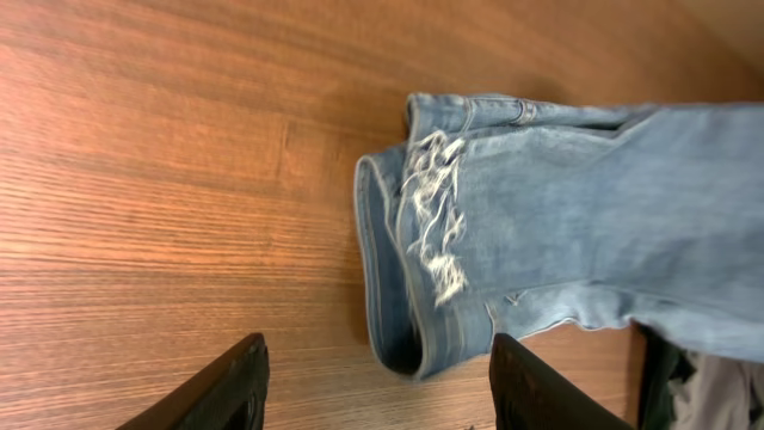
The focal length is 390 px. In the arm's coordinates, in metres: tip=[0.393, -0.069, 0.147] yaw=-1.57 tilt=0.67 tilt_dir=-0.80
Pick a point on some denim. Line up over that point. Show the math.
Denim: at (553, 214)
Spot straight below the gripper: (249, 265)
Offset right in the image ≈ 0.241 m
Offset up in the image ≈ 0.034 m
Image right, in the arm's axes = (cos(yaw), sin(yaw)) = (cos(-1.57), sin(-1.57)) = (0.001, -1.000)
Image up, in the arm's axes = (-sin(yaw), cos(yaw)) = (1.000, 0.001)
Move = offset right · image right + offset up · image up = 0.241 · (0.001, -1.000) + 0.034 · (1.000, 0.001) = (0.034, -0.241) m
Goal = tip + move = (0.393, -0.069) + (0.034, -0.241) = (0.427, -0.310) m
Distance to move = √(0.034² + (-0.241)²) = 0.243 m
Lined up already (within 0.02 m)? 0.243 ≥ 0.02, so no
